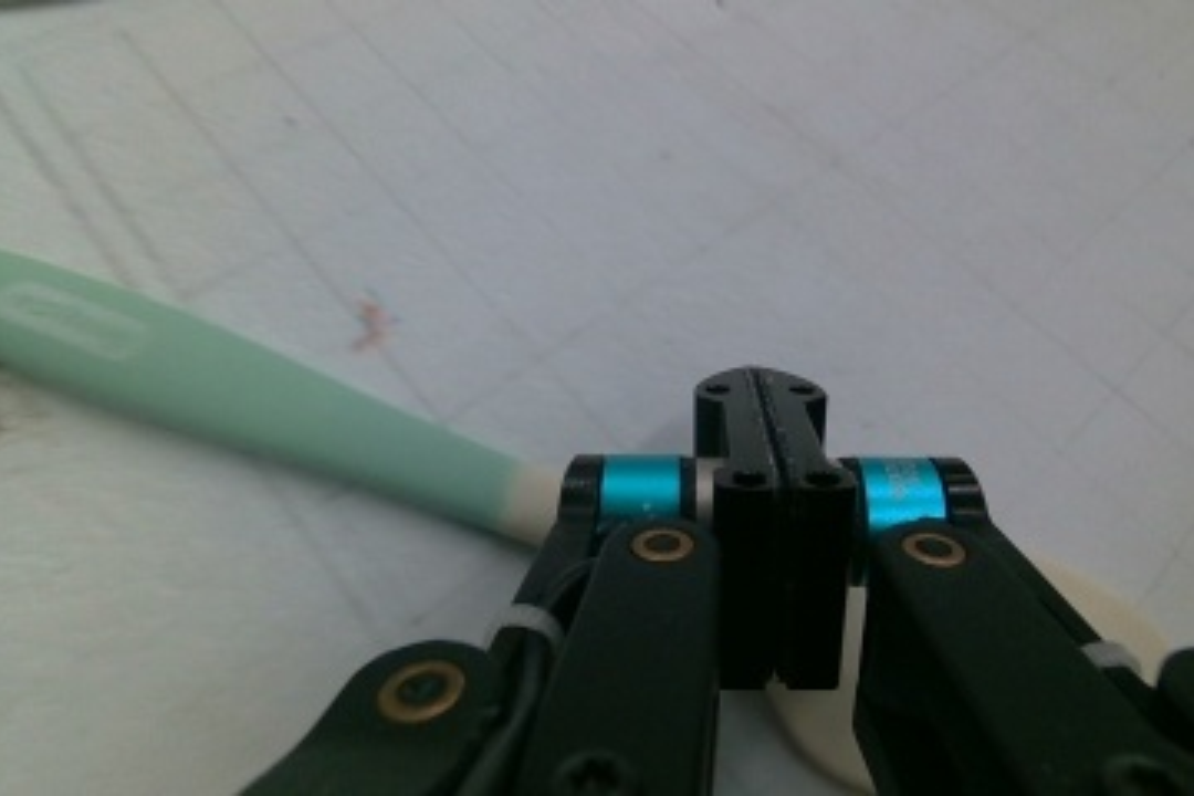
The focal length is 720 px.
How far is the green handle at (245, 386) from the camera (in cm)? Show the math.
True span: about 1.7 cm
Endpoints: (225, 443), (260, 346)
Span in pixels = sqrt((260 - 225)^2 + (443 - 346)^2) = 103 px
Depth = focal length * true span / span in pixels = 720 * 1.7 / 103 = 11.9 cm
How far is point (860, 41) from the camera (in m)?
0.177
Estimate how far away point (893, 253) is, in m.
0.145
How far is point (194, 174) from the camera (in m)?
0.134
